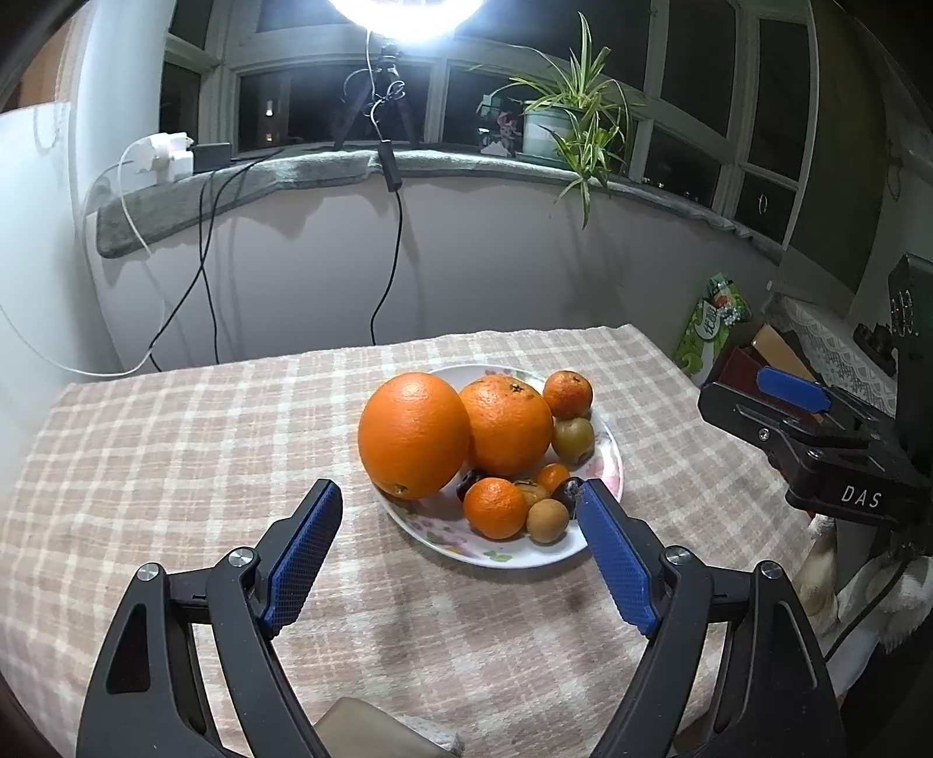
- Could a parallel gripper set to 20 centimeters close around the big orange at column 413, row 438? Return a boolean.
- true
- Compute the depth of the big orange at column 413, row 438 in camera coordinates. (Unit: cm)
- 17.6 centimeters
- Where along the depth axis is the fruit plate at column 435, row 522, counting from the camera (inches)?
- 7.8 inches
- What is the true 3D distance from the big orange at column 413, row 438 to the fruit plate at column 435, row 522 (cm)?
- 5.9 centimeters
